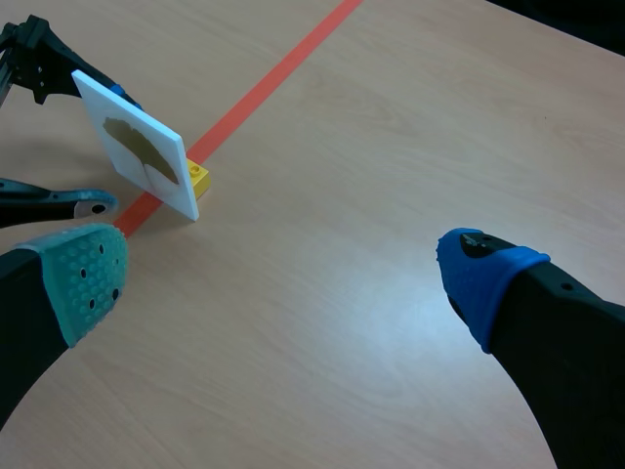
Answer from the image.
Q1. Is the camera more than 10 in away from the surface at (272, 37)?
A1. Yep.

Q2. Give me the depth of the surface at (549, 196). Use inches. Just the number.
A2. 15.1

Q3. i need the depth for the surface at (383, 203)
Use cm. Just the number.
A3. 35.7

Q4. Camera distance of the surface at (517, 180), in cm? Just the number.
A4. 38.9

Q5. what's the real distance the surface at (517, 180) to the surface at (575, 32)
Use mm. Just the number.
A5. 414

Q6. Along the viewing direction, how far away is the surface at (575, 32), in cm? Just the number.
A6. 61.4

